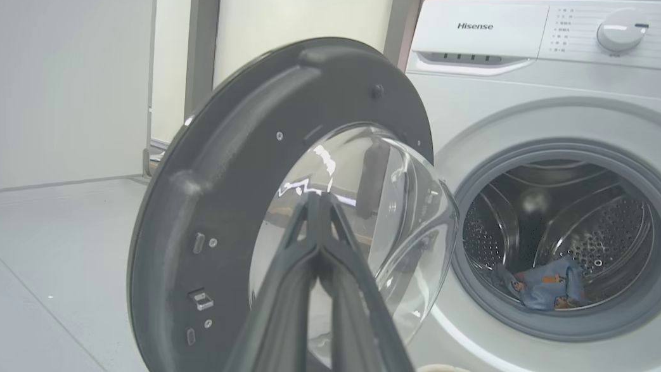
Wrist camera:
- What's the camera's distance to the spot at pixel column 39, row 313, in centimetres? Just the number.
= 83.0
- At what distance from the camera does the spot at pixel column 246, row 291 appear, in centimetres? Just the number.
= 26.6
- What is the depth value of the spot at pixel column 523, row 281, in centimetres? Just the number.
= 63.8
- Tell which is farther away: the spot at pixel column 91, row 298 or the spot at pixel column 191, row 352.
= spot at pixel column 91, row 298
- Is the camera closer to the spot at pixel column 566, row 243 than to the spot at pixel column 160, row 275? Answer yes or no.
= No.
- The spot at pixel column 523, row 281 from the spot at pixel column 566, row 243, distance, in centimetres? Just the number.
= 23.5
